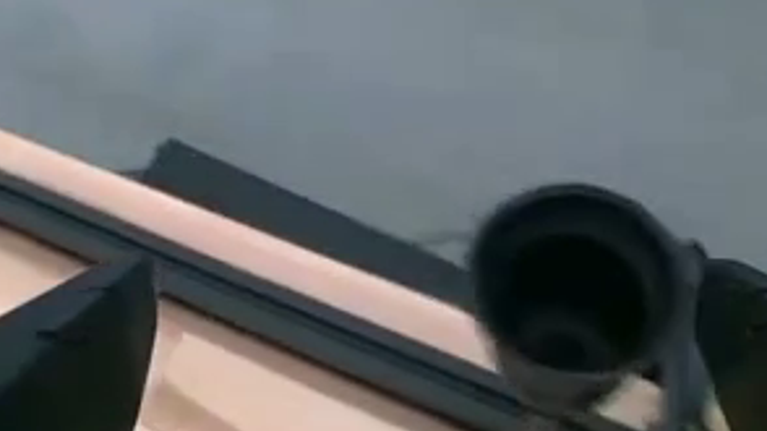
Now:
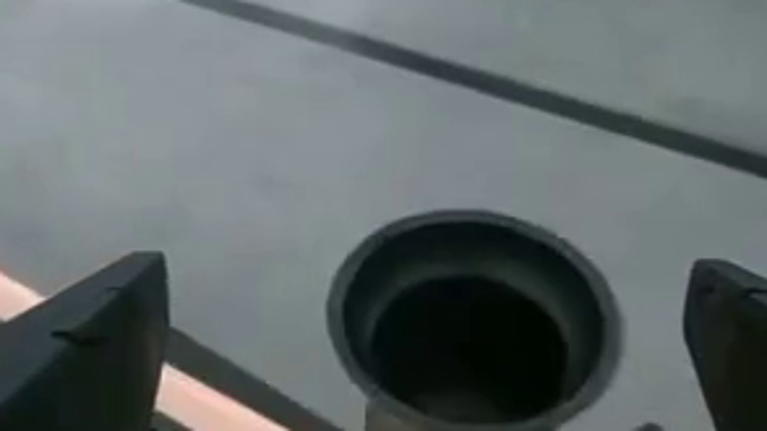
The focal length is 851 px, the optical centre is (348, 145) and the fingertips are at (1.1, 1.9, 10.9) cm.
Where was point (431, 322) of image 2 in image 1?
[534, 268]
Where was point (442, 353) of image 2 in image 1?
[544, 290]
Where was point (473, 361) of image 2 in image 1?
[568, 292]
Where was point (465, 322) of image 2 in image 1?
[561, 265]
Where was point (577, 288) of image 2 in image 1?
[649, 242]
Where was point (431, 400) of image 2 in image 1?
[533, 321]
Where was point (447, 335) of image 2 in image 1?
[548, 276]
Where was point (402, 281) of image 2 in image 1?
[512, 245]
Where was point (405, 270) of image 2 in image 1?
[516, 234]
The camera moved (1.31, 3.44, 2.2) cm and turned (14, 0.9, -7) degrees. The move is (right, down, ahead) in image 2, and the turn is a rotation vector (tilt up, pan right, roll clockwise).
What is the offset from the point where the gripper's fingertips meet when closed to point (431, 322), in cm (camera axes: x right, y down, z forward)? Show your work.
In image 1: (534, 268)
Lens distortion: small
Corrected for the turn = (534, 268) rotated by (-14, -0.9, 7) degrees = (502, 515)
Shift in y = 515 - 322 = 193 px
Pixels from centre = 515 - 145 = 370 px
Depth = (focal length × move down - pixels from centre × move ahead) / shift = (851 × 3.44 - 370 × 2.2) / 193 = (2927.44 - 814) / 193 = 2113.44 / 193 = 11.0 cm
Right of the camera = (x - centre x) × depth / focal length = (431 - 348) × 11.0 / 851 = 1.1 cm
Down from the camera = (y - centre y) × depth / focal length = (322 - 145) × 11.0 / 851 = 2.3 cm
From the fingertips = (right, down, depth) - fingertips = (1.1, 2.3, 11.0) - (1.1, 1.9, 10.9) = (0.0, 0.4, 0.1) cm
Between the fingers? yes
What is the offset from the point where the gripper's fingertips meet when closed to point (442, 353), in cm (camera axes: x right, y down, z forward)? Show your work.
In image 1: (544, 290)
Lens distortion: small
Corrected for the turn = (544, 290) rotated by (-14, -0.9, 7) degrees = (511, 541)
Shift in y = 541 - 353 = 188 px
Pixels from centre = 541 - 145 = 396 px
Depth = (focal length × move down - pixels from centre × move ahead) / shift = (851 × 3.44 - 396 × 2.2) / 188 = (2927.44 - 871.2) / 188 = 2056.24 / 188 = 10.9 cm
Right of the camera = (x - centre x) × depth / focal length = (442 - 348) × 10.9 / 851 = 1.2 cm
Down from the camera = (y - centre y) × depth / focal length = (353 - 145) × 10.9 / 851 = 2.7 cm
From the fingertips = (right, down, depth) - fingertips = (1.2, 2.7, 10.9) - (1.1, 1.9, 10.9) = (0.1, 0.8, 0.0) cm
Between the fingers? yes
